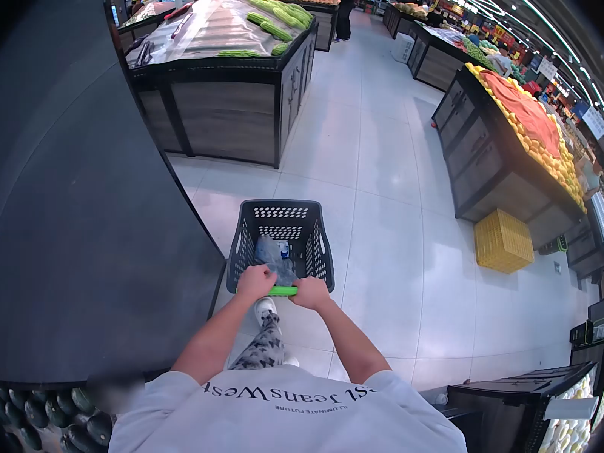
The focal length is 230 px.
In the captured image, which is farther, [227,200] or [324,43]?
[324,43]

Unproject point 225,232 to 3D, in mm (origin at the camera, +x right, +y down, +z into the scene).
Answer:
(-586, 44, 1715)

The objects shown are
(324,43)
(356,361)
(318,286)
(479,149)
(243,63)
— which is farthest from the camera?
(324,43)

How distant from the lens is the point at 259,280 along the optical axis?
0.549 meters

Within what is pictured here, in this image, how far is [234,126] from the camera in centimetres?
148.0

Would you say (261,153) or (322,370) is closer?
(322,370)

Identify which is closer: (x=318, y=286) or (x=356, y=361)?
(x=356, y=361)

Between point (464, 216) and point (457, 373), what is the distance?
1382mm

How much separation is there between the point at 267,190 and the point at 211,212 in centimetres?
47.9

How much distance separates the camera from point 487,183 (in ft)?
4.716

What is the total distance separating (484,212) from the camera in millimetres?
1604

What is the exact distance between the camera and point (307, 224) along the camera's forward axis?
1256mm

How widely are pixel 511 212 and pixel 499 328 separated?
1.083 meters

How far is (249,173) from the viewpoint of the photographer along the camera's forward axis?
1.767 m

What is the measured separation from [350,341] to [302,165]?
160.6cm

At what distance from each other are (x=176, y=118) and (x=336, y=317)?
5.874 feet

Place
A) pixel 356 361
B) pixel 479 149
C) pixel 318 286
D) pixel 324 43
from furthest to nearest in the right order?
1. pixel 324 43
2. pixel 479 149
3. pixel 318 286
4. pixel 356 361

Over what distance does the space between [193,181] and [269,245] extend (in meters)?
0.900

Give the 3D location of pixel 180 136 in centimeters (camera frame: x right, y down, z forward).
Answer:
(-98.0, -74.8, 160.5)

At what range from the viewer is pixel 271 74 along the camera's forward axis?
1092 mm

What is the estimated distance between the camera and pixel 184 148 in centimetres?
173.0

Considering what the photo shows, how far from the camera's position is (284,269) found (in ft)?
4.379

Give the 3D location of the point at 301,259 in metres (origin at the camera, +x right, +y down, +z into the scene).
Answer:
(-0.005, 0.200, 1.395)
